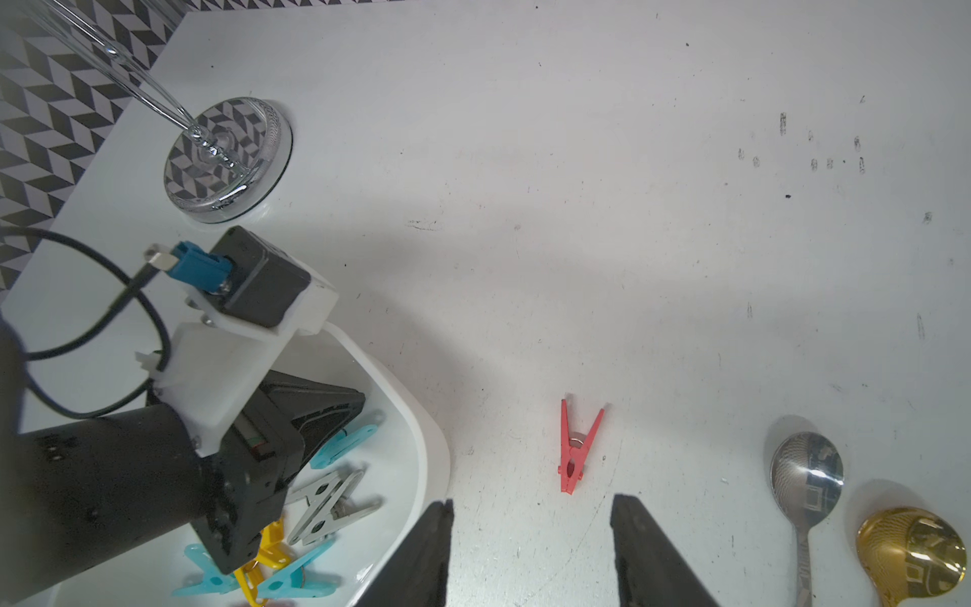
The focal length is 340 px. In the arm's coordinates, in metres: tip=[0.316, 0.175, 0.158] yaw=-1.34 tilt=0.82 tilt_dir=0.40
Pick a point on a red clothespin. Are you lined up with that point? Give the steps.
Red clothespin: pixel (571, 453)
Spot straight below the gripper: (547, 472)
Gap right in the image ≈ 0.016 m
Gap up in the image ≈ 0.011 m
Image right, in the arm's axes = (cos(yaw), sin(yaw)) = (cos(-1.34), sin(-1.34)) = (0.229, -0.973)
Image up, in the arm's axes = (-sin(yaw), cos(yaw)) = (0.973, 0.229)
Move = gap right * image right + gap up * image up = 0.016 * (0.229, -0.973) + 0.011 * (0.973, 0.229) = (0.014, -0.013) m
Target = tip + move = (0.316, 0.175) + (0.014, -0.013) = (0.330, 0.162) m
Distance to move = sqrt(0.014^2 + (-0.013)^2) = 0.019 m
Lined up (within 0.02 m)? 0.019 < 0.02, so yes
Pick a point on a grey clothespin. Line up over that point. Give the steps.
Grey clothespin: pixel (325, 517)
Spot straight below the gripper: (547, 472)
Gap right in the image ≈ -0.160 m
Gap up in the image ≈ -0.032 m
Image right, in the arm's axes = (cos(yaw), sin(yaw)) = (cos(-1.34), sin(-1.34)) = (0.229, -0.973)
Image up, in the arm's axes = (-sin(yaw), cos(yaw)) = (0.973, 0.229)
Move = gap right * image right + gap up * image up = -0.160 * (0.229, -0.973) + (-0.032) * (0.973, 0.229) = (-0.068, 0.148) m
Target = tip + move = (0.316, 0.175) + (-0.068, 0.148) = (0.248, 0.323) m
Distance to move = sqrt((-0.068)^2 + 0.148^2) = 0.163 m
Already lined up (within 0.02 m)? 0.163 >= 0.02, so no
